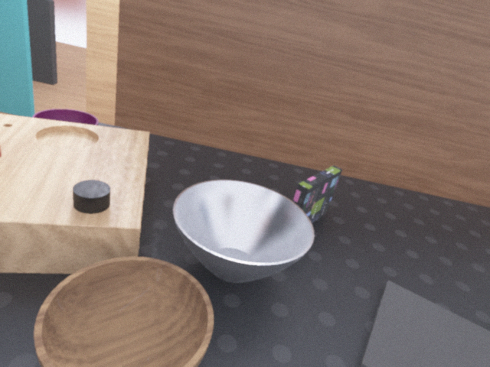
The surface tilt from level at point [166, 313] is 36 degrees.
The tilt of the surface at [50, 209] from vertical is 90 degrees.
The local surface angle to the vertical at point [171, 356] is 60 degrees.
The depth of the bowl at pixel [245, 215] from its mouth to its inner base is 4.8 centimetres.
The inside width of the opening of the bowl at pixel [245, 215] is 10.4 centimetres.
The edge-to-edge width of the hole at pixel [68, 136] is 5.4 centimetres.
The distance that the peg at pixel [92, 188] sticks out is 1.3 centimetres.
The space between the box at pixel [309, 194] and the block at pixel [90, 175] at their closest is 13.3 centimetres.
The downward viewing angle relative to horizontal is 28 degrees.
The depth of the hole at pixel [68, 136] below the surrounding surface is 0.7 centimetres.
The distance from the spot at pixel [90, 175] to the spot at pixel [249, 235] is 14.0 centimetres.
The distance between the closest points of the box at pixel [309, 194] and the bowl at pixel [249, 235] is 2.1 centimetres.
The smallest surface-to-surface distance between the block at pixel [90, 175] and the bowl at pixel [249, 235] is 2.3 centimetres.
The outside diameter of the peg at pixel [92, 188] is 2.4 centimetres.
